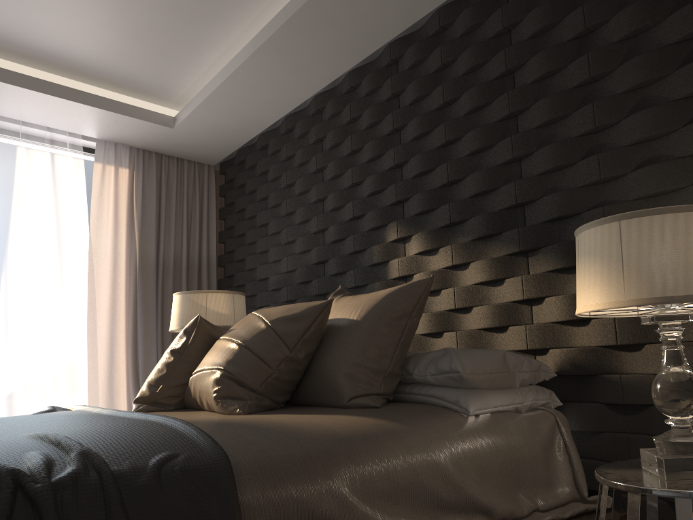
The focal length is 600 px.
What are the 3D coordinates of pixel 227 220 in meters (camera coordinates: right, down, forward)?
(-0.95, -0.32, 4.97)

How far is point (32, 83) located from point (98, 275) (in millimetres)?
1366

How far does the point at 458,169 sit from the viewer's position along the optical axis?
273cm

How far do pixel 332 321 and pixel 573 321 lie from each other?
0.92 meters

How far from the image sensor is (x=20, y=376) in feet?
13.6

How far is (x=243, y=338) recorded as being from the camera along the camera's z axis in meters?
2.23

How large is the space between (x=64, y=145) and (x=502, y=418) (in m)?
3.86

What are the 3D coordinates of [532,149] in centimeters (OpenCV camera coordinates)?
(76, -45, 238)

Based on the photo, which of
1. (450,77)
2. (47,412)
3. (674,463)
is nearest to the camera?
(674,463)

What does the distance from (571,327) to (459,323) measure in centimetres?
62

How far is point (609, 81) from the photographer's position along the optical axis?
2.11m

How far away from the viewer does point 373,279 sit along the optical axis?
3274 millimetres

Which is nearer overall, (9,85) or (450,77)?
(450,77)

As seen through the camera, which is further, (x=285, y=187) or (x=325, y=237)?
(x=285, y=187)

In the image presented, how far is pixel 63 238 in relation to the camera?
4.45 meters

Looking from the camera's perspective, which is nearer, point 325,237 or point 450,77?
point 450,77

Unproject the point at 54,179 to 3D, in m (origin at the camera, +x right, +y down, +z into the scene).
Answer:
(-2.06, -0.57, 4.49)

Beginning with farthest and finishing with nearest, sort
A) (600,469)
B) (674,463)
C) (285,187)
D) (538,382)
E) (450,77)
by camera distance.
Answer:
(285,187) → (450,77) → (538,382) → (600,469) → (674,463)

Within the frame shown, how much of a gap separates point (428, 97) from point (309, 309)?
1381 mm

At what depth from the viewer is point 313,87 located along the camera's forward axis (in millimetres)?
3818

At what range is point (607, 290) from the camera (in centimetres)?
138

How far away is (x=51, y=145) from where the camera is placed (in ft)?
14.8

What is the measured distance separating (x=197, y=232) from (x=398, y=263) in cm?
255
